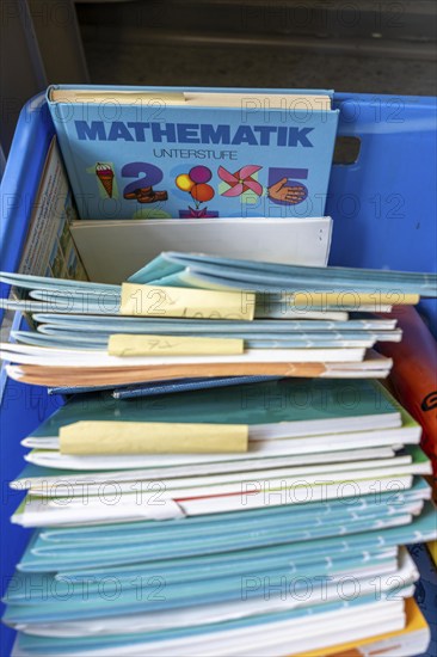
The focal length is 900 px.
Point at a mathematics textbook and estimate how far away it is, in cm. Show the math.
Pixel: (196, 149)
Endpoints: (60, 145), (332, 154)
Span in the image = sqrt((332 - 60)^2 + (154 - 145)^2) = 272 px
Real span: about 17.3 cm
Depth = focal length * real span / span in the image = 900 * 17.3 / 272 = 57.2 cm
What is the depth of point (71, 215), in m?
0.60
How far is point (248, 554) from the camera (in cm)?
48.0
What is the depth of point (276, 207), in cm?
60.1
